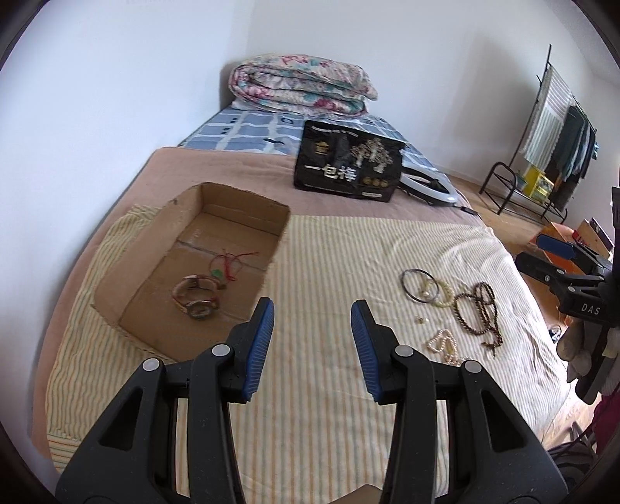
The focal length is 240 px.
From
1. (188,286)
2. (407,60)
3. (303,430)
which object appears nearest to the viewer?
(303,430)

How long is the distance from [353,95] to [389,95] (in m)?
0.621

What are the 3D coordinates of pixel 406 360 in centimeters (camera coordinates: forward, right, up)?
(6.8, 3.2, -3.8)

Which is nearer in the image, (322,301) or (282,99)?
(322,301)

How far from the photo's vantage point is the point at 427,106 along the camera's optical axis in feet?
4.768

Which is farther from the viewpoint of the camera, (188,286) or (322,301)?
(322,301)

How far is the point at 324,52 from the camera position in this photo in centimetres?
119.6

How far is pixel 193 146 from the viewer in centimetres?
62.9

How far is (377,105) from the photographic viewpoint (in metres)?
1.469

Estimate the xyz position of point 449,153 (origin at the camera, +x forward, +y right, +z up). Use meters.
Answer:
(1.733, 1.222, 0.799)

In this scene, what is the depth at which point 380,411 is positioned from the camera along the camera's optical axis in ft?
0.701

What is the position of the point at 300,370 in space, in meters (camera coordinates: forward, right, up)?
(0.241, -0.011, -0.140)

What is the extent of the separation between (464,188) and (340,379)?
2067 millimetres

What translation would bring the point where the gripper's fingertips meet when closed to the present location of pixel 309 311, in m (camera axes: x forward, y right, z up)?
(0.167, -0.001, -0.050)

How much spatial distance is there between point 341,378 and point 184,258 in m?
0.263

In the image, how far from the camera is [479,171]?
6.015 feet

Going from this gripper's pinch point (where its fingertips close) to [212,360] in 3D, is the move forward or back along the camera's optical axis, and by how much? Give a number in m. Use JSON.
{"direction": "back", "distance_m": 0.059}

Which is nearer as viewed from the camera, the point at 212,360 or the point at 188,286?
the point at 212,360

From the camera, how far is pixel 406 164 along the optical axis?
0.743 metres

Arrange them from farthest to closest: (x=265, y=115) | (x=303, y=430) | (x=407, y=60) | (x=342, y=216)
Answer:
(x=407, y=60) > (x=265, y=115) > (x=342, y=216) > (x=303, y=430)

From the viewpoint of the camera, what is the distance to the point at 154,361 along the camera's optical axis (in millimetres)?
67

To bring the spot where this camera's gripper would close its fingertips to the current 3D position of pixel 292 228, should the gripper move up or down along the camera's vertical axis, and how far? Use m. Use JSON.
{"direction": "up", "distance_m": 0.063}

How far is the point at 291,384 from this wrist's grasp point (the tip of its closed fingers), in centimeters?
15.2

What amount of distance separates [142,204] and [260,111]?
2.907 ft

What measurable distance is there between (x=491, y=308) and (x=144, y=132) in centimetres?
86.3

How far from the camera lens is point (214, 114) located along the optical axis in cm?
96.0

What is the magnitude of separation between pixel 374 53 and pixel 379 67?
0.367ft
